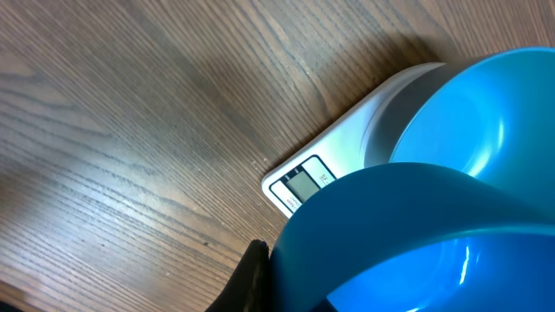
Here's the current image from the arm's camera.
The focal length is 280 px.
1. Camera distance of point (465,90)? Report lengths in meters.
~0.227 meters
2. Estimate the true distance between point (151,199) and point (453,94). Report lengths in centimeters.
~27.9 centimeters
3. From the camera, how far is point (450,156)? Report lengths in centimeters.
~25.5 centimeters
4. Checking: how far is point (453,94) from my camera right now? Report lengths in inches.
~9.0 inches
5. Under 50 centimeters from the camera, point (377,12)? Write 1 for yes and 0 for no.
1
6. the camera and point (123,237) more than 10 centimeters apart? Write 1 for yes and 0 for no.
1
